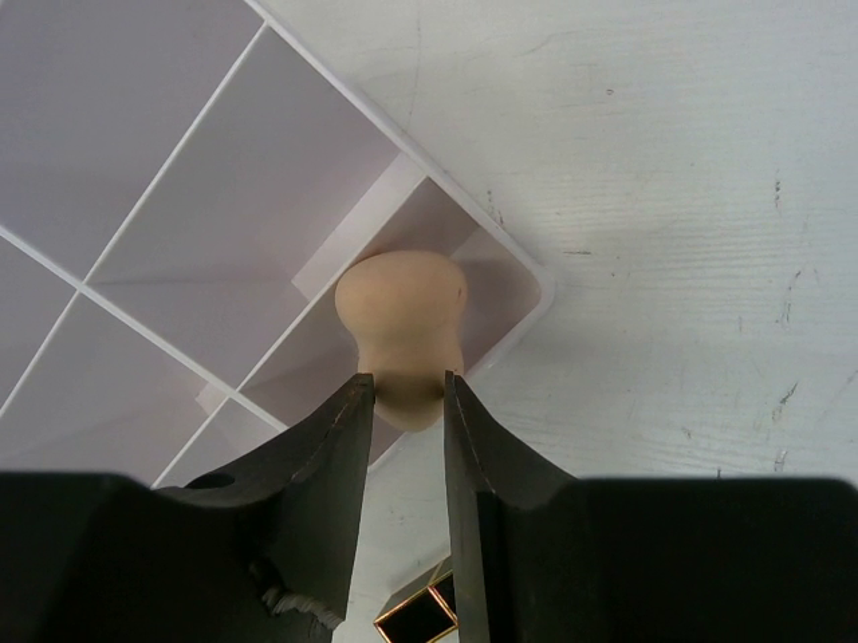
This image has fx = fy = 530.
Pushing the white box near [174, 174] from its left side in the image, would it travel toward the edge or the middle of the photo?
(A) the middle
(B) the edge
A
If this photo were flipped top to bottom, which half would the part of the white box near [174, 174] appear in, right or left?
(A) left
(B) right
A
